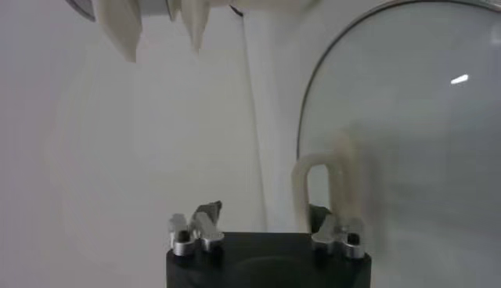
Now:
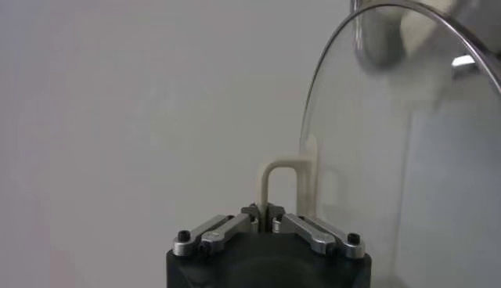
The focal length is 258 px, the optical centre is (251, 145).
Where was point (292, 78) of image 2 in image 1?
[107, 69]
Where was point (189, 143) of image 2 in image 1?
out of view
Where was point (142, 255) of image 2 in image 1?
out of view
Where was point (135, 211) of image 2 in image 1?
out of view
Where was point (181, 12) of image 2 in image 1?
out of view
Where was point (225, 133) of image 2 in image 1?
[30, 148]
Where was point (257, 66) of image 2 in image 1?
[59, 59]
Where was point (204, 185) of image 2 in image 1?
[11, 221]
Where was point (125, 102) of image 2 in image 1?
out of view
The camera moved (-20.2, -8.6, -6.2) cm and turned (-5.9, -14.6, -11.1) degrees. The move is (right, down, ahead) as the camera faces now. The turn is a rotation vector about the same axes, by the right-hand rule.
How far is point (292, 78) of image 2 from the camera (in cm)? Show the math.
Same point in image 1: (107, 69)
Lens distortion: small
Without the rotation = (107, 69) rotated by (5.9, 14.6, 11.1) degrees = (198, 29)
Shift in x = 198 - 292 = -94 px
Pixels from centre = 198 - 251 = -53 px
Depth = (focal length × move right - pixels from centre × move ahead) / shift = (258 × (-20.2) - (-53) × (-6.2)) / (-94) = (-5211.6 - 328.6) / (-94) = -5540.2 / (-94) = 58.9 cm
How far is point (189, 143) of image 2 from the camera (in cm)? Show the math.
Same point in image 1: out of view, so can't triangulate
Estimated depth ≈ 61.5 cm
